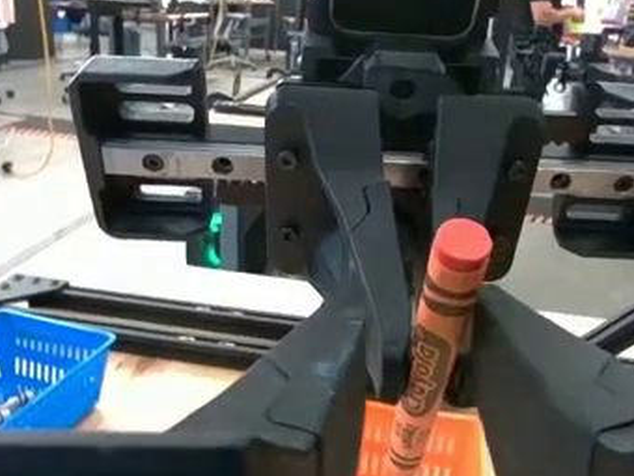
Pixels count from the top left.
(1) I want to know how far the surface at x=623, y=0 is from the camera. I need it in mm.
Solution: Somewhere near 3565 mm.
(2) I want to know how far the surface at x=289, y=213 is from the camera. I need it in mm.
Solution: Somewhere near 169 mm.
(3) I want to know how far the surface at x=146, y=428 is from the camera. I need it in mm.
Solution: Somewhere near 476 mm.
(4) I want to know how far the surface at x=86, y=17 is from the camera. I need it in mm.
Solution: Somewhere near 5209 mm.
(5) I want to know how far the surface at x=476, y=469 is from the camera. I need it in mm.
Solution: Somewhere near 391 mm.
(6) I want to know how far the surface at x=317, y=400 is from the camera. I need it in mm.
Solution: Somewhere near 65 mm.
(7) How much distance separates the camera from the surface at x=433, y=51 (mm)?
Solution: Roughly 174 mm.
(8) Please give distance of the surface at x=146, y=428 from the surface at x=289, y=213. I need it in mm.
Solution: Close to 362 mm.
